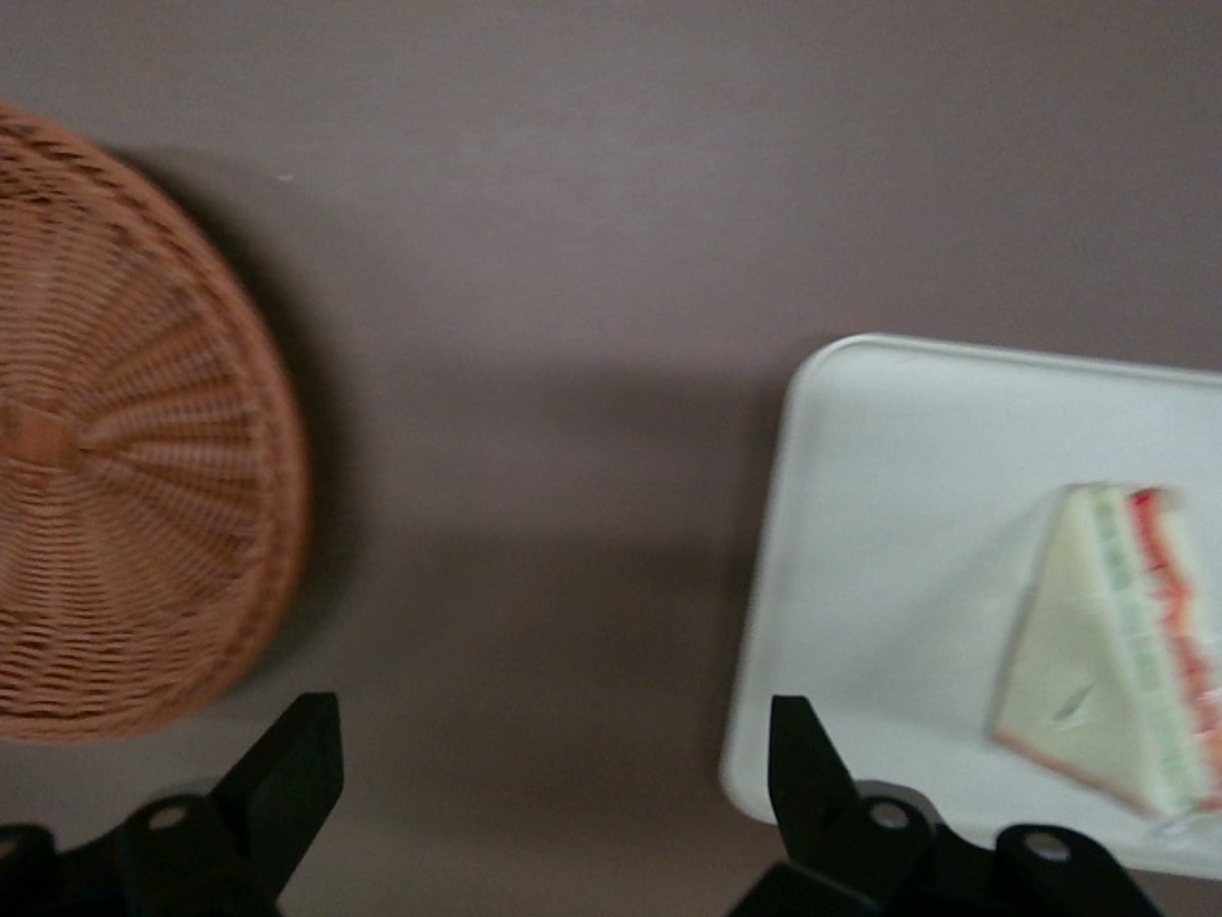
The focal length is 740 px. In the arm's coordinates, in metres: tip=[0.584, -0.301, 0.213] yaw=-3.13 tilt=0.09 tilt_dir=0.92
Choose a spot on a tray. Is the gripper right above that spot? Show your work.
Tray: pixel (879, 554)
Where the gripper would land: (613, 474)
Offset right in the image ≈ 0.133 m
Offset up in the image ≈ -0.040 m
Image right, in the arm's axes = (cos(yaw), sin(yaw)) = (cos(-3.13), sin(-3.13)) = (-1.000, -0.012)
Image up, in the arm's axes = (-sin(yaw), cos(yaw)) = (0.012, -1.000)
Move = offset right × image right + offset up × image up = 0.133 × (-1.000, -0.012) + (-0.040) × (0.012, -1.000) = (-0.133, 0.038) m
New position = tip + move = (0.584, -0.301) + (-0.133, 0.038) = (0.451, -0.263) m
Distance to move = √((-0.133)² + 0.038²) = 0.138 m
Lined up (within 0.02 m)? 0.138 ≥ 0.02, so no
